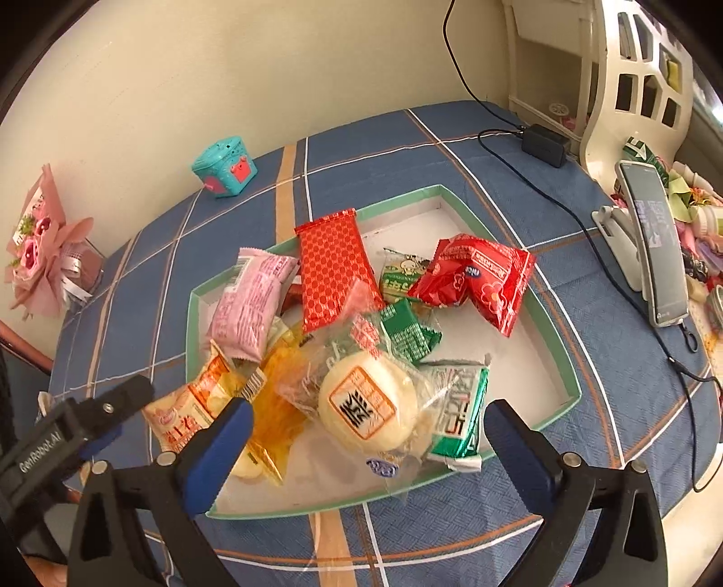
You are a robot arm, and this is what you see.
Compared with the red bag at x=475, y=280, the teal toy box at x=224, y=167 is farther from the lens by 7 inches.
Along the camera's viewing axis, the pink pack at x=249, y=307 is 8 inches out.
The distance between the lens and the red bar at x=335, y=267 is 8 inches.
